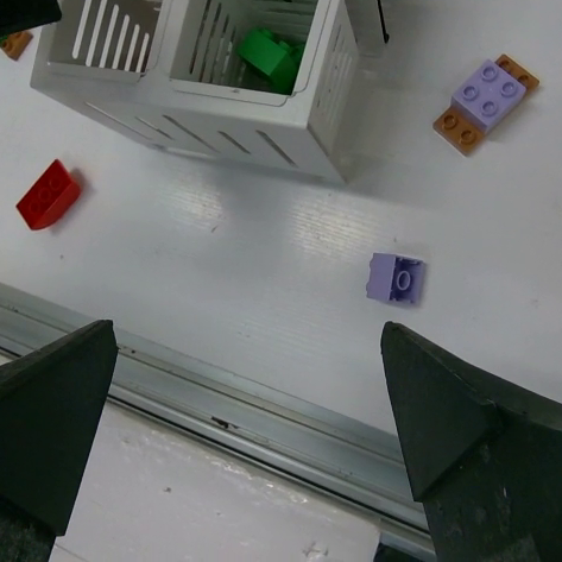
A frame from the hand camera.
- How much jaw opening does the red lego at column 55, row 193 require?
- 37 mm
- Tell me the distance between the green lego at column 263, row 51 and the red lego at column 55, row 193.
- 236 mm
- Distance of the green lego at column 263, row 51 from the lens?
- 302 mm
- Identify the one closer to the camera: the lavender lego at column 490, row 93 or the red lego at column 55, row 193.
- The lavender lego
